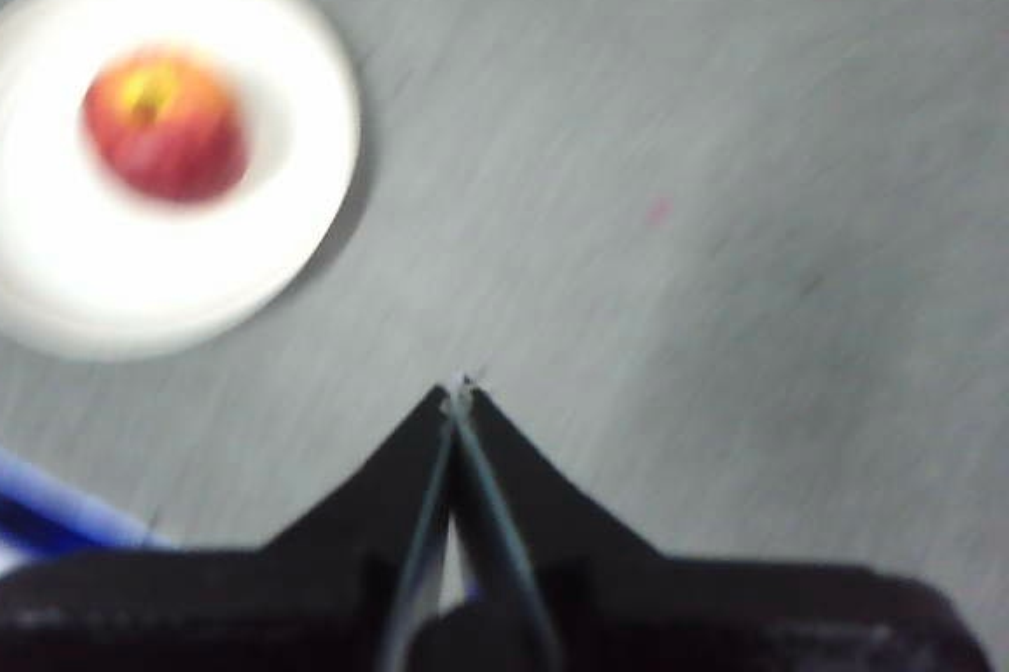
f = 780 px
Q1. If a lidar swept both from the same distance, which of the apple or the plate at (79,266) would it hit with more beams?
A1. the plate

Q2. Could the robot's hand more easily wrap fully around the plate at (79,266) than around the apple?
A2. no

